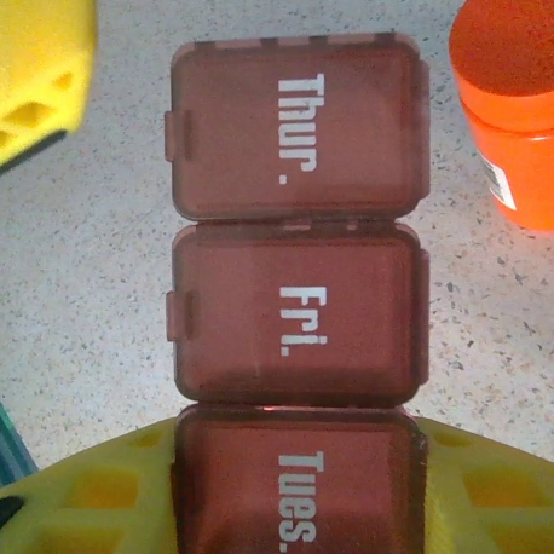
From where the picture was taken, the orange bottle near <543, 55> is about 5 inches away.
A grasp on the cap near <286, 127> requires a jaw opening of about 1 inch.
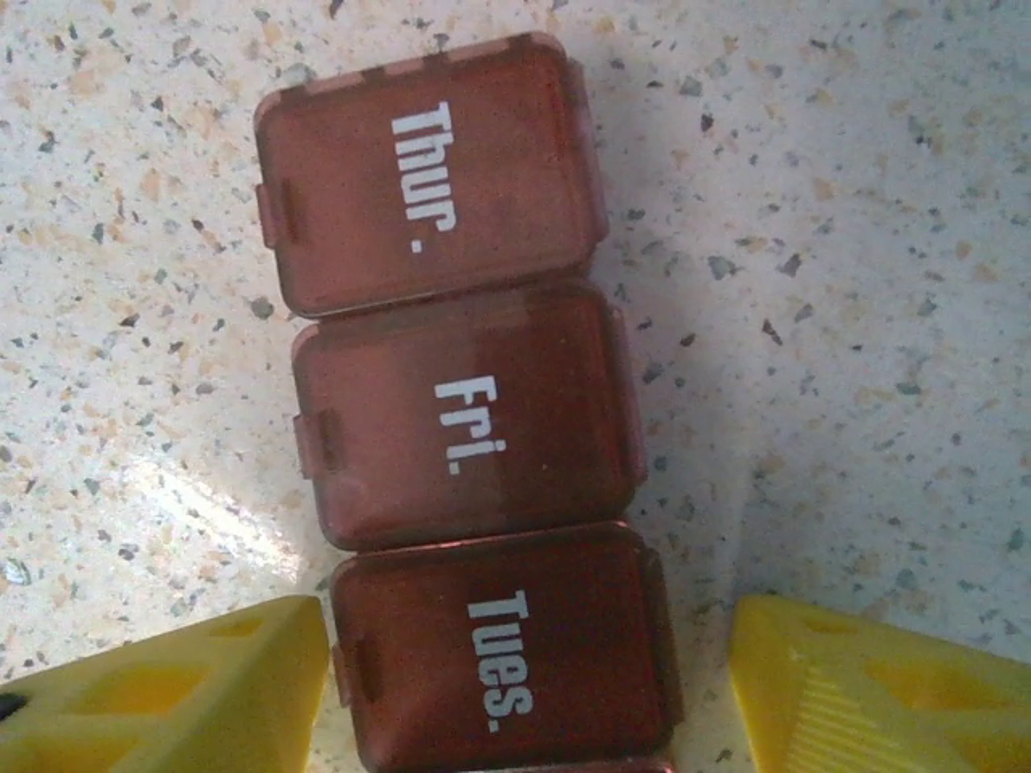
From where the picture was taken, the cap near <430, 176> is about 3 inches away.
